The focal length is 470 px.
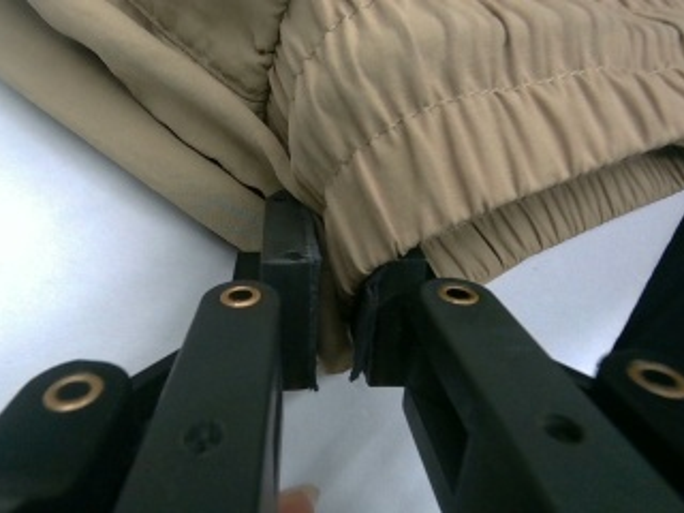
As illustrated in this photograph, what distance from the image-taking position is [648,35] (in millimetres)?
105

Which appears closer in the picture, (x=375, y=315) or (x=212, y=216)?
(x=375, y=315)

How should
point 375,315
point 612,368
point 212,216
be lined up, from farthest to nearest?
point 212,216, point 375,315, point 612,368

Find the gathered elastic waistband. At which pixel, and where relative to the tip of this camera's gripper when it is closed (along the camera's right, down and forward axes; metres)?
[507,129], offset (0.037, -0.020, -0.015)

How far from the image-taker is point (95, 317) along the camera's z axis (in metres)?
0.11

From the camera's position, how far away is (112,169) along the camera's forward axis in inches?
4.71

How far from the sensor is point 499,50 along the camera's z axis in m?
0.09

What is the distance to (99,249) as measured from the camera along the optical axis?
0.12m

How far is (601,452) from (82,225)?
0.12 m

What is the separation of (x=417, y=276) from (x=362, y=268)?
0.035 ft

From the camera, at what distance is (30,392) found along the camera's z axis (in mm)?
56

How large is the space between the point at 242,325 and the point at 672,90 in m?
0.11

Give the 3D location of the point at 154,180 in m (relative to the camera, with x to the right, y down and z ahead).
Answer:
(-0.048, -0.020, 0.116)

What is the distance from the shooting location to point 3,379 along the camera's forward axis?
95mm

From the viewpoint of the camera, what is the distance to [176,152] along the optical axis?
0.395ft

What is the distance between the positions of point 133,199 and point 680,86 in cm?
13.0

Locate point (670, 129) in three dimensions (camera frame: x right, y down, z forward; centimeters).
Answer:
(7.0, -2.7, 10.5)
